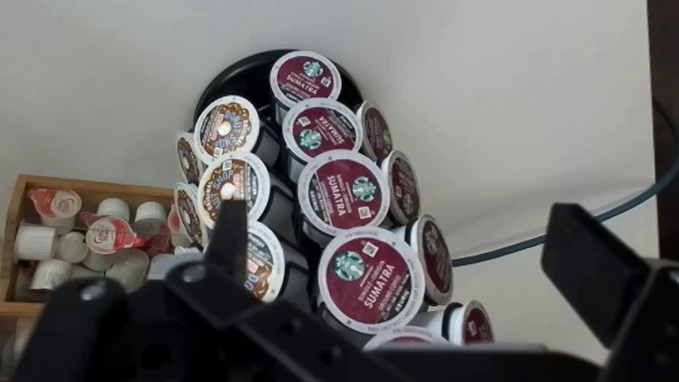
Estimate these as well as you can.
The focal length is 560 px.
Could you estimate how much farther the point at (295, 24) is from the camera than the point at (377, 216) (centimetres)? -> 11.5 centimeters.
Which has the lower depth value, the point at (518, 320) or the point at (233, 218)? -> The point at (233, 218).
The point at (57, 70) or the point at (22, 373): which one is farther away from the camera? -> The point at (57, 70).
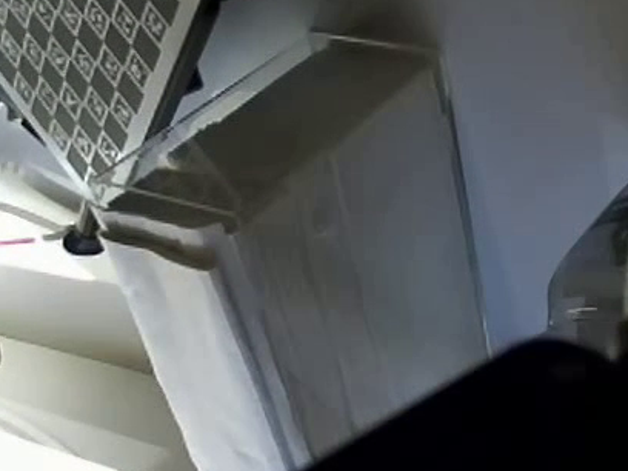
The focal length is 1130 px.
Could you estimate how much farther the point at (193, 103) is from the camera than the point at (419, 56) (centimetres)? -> 17.2 centimeters.
